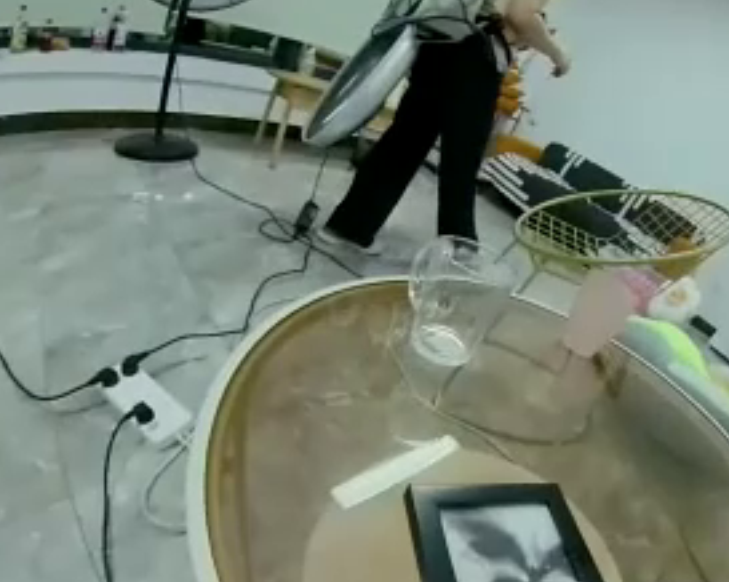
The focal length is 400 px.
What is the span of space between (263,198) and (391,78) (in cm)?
86.5

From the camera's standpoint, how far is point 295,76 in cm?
234.7

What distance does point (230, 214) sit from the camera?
161.6 cm

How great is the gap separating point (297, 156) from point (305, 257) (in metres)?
1.303

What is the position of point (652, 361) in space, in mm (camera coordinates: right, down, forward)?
(790, 169, 925)

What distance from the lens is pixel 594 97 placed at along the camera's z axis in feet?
9.481

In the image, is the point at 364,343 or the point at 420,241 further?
the point at 420,241

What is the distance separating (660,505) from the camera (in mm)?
383

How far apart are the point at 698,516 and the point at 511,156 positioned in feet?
9.883

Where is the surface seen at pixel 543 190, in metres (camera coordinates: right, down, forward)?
(1.167, -0.746, 2.669)

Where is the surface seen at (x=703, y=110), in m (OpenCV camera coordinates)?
(2.186, -1.481, 2.199)

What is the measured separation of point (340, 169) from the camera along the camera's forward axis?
2564 millimetres

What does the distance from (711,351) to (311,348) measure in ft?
9.134

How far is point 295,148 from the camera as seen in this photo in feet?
8.882

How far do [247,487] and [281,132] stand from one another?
2160 millimetres

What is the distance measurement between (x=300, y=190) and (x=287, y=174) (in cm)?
23.0

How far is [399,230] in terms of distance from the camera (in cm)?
195.2

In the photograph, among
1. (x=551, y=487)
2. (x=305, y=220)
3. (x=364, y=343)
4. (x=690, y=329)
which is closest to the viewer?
(x=551, y=487)

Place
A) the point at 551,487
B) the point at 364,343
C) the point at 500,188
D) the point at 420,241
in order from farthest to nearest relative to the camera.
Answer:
the point at 500,188, the point at 420,241, the point at 364,343, the point at 551,487

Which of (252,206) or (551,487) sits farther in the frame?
(252,206)

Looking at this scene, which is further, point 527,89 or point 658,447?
point 527,89

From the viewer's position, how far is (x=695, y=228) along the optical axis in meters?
2.209

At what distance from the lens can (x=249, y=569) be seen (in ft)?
0.629
